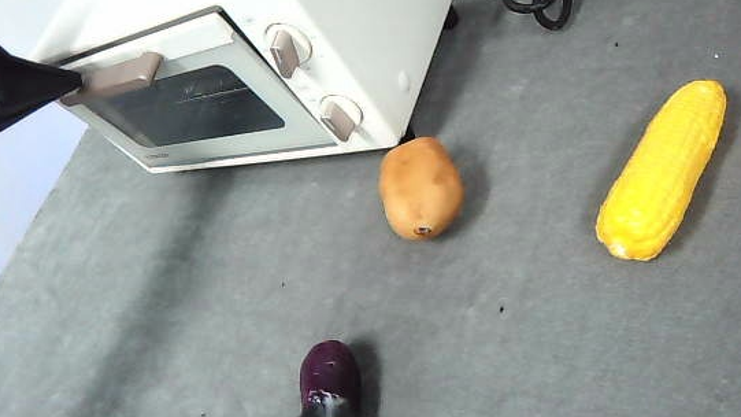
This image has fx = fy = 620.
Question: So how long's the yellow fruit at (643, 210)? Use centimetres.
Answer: I make the yellow fruit at (643, 210) about 13.0 centimetres.

